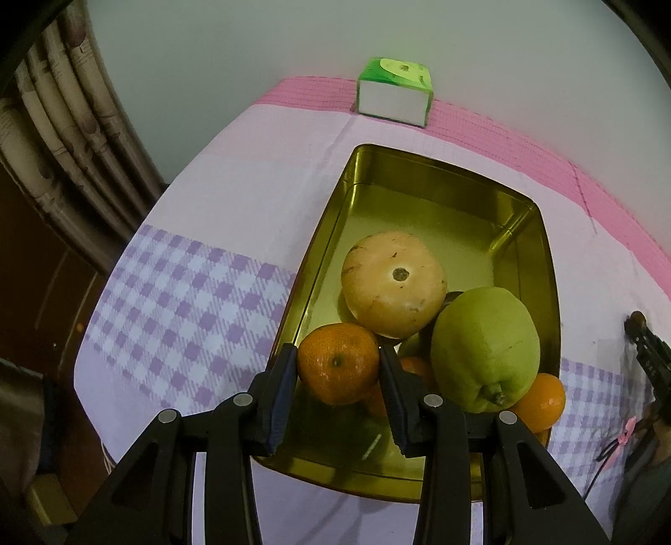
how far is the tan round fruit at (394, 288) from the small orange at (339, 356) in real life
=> 5.3 cm
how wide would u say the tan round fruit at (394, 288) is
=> 6.0 cm
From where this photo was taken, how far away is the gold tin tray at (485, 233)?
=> 21.2 cm
